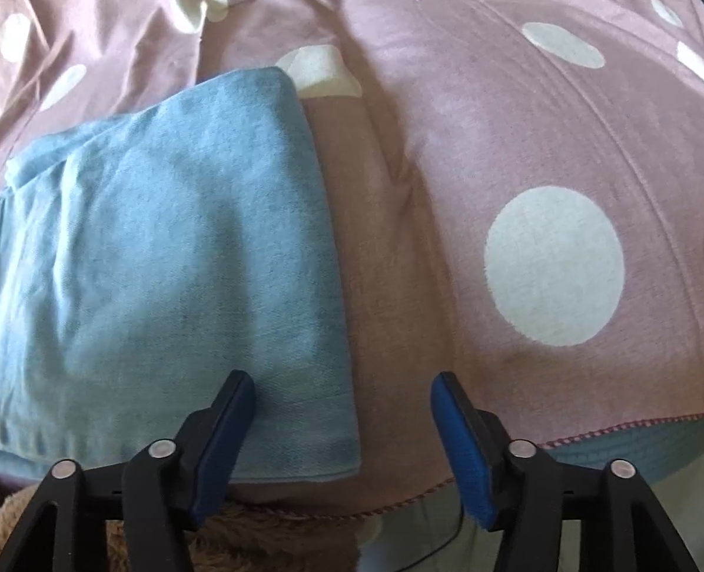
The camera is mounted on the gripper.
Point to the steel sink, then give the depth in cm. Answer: I can't answer that: there isn't a steel sink in the photo.
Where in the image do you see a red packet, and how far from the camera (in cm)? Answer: I'd need a view that shows the red packet, and this one doesn't.
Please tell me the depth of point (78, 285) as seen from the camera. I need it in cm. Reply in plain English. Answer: Point (78, 285) lies at roughly 12 cm from the camera.
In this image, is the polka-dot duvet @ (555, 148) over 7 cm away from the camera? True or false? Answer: true
